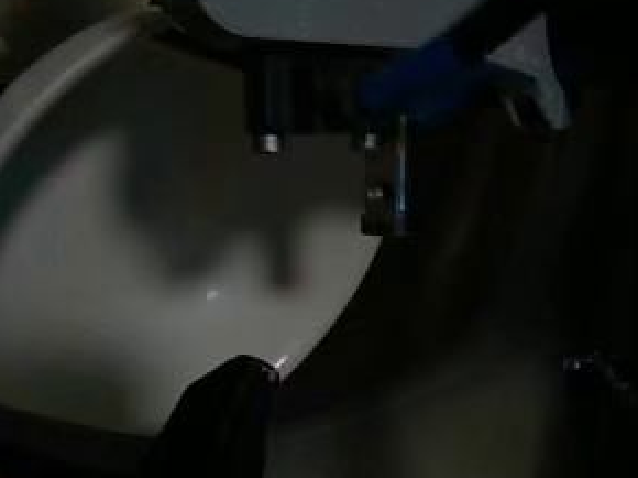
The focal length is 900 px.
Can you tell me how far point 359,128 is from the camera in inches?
5.81

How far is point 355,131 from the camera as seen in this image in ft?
0.486

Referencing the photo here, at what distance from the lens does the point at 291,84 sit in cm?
13.4

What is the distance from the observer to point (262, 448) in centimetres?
9.7

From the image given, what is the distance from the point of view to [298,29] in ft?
0.393

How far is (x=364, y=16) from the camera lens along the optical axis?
0.124 meters

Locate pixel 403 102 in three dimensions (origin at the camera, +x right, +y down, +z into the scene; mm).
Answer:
(13, -21, 141)

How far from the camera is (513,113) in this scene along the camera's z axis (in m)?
0.170

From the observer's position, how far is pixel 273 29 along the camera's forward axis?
11.8 cm

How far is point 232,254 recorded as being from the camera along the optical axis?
0.826 ft
